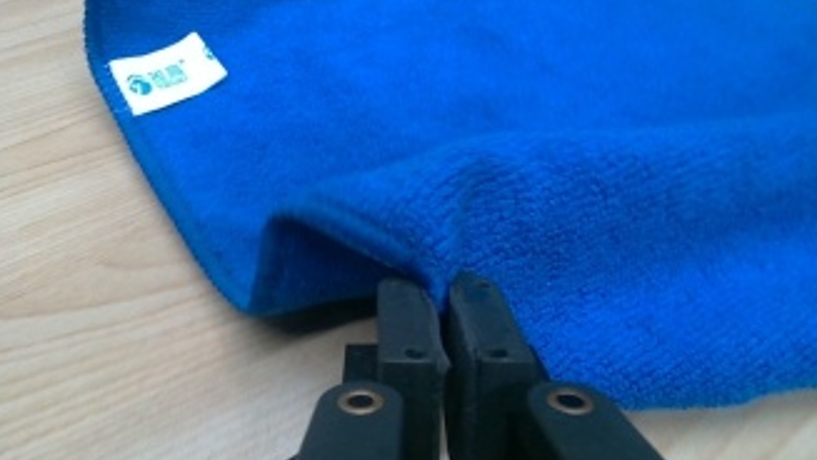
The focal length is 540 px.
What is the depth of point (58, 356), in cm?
13.3
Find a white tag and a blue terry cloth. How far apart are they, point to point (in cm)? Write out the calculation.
White tag: at (161, 78), depth ≈ 18.0 cm
Blue terry cloth: at (620, 146), depth ≈ 13.5 cm
Gap in the image plane ≈ 13.7 cm
Depth gap = 18.0 − 13.5 = 4.5 cm
Total distance = √(gap in the image plane² + depth gap²) = √(13.7² + 4.5²) = 14.4 cm
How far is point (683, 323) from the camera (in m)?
0.131
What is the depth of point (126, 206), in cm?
15.9
